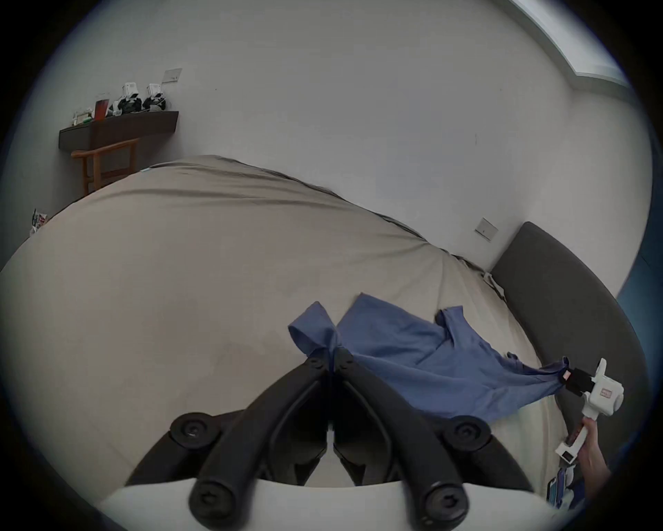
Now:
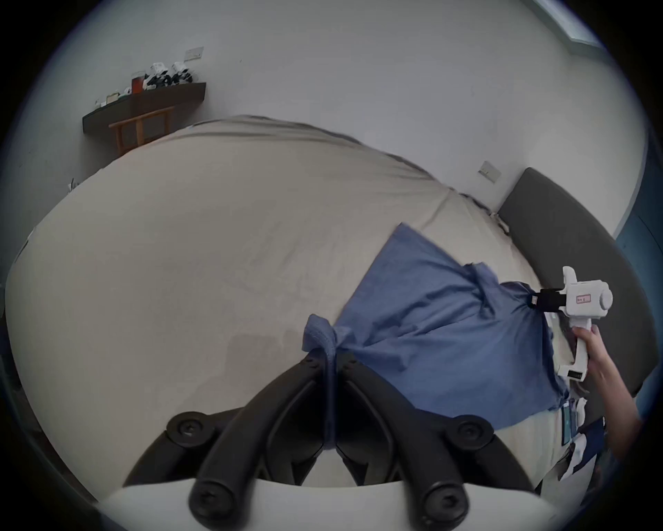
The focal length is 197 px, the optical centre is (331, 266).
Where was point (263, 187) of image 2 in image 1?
[181, 329]
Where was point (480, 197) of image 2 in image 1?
[473, 258]
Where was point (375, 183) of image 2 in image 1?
[357, 283]
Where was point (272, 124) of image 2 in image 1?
[239, 172]
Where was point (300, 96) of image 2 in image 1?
[276, 137]
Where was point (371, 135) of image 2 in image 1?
[356, 190]
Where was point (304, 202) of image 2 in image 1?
[239, 368]
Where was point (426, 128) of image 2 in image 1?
[421, 183]
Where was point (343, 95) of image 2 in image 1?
[327, 140]
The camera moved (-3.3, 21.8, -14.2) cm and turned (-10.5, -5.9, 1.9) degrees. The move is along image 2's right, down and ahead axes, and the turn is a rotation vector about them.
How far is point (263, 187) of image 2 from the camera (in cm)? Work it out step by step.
Match in image 1: (181, 329)
Lens distortion: too large to triangulate
Depth by eye ≈ 38.1 cm
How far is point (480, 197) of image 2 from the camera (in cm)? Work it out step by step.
Match in image 1: (473, 258)
Lens distortion: too large to triangulate
Depth by eye ≈ 109.3 cm
